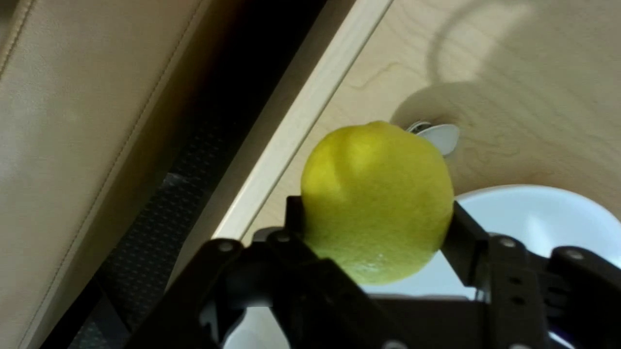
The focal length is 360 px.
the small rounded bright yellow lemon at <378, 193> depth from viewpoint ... 14 centimetres
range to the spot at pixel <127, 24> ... 22 centimetres
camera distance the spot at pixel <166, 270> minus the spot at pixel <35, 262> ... 80 centimetres
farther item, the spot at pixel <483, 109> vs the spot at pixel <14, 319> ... The spot at pixel <14, 319>
